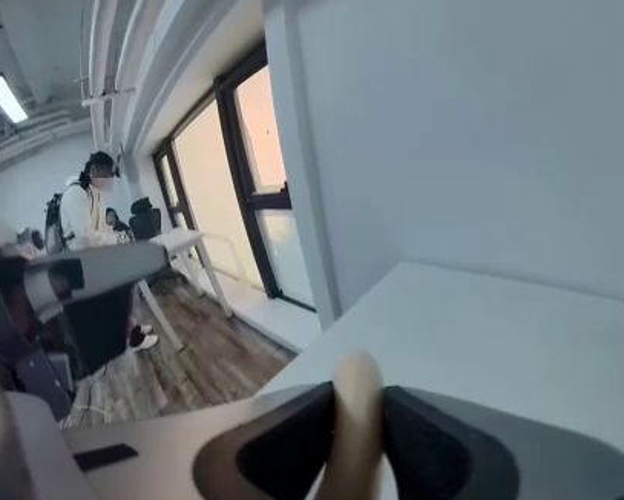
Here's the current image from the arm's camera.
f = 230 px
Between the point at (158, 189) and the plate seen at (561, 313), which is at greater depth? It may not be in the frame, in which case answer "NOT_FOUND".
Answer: NOT_FOUND
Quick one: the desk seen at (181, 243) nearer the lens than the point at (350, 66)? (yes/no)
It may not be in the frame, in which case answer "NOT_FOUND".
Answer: No.
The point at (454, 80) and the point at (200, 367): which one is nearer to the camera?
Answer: The point at (454, 80).
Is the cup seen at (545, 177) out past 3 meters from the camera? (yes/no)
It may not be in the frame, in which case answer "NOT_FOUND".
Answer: NOT_FOUND
